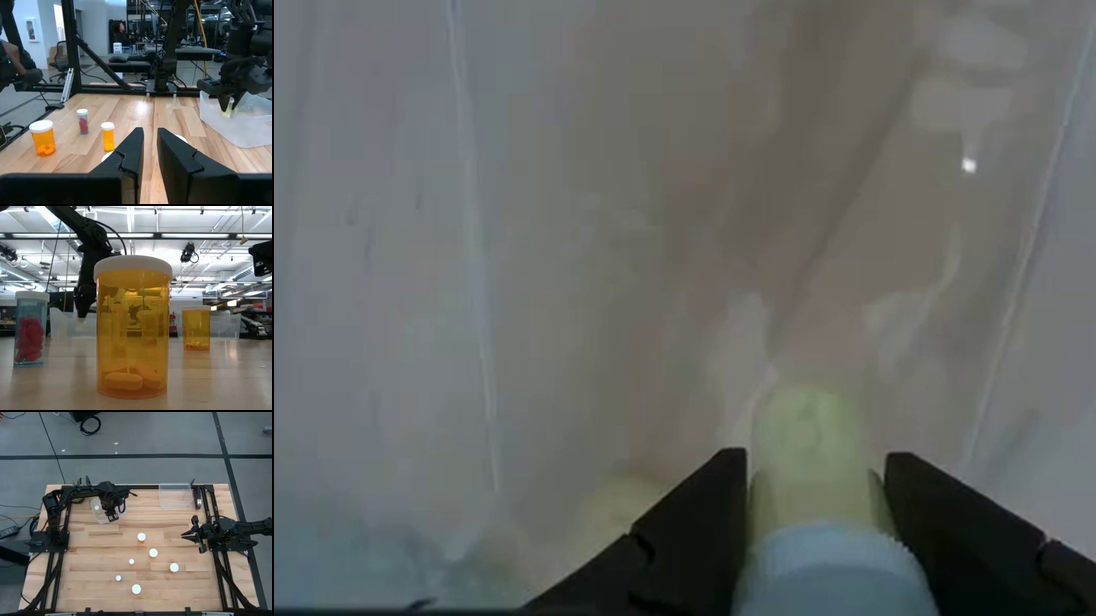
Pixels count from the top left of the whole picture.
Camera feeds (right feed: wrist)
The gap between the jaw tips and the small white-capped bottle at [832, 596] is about 37 mm.
